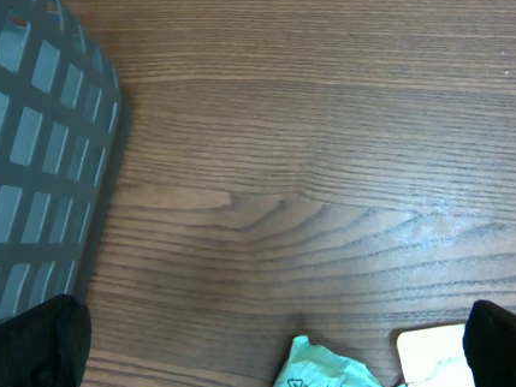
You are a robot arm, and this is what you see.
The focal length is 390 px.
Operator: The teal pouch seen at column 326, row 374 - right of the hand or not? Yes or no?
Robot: yes
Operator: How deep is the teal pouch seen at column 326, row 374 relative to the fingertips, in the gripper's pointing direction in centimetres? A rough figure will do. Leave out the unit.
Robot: 9
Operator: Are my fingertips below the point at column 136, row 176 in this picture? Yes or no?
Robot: yes
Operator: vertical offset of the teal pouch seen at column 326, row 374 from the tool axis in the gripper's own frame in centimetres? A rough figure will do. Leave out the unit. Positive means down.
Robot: +14
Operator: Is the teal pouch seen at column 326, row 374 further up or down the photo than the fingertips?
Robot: down
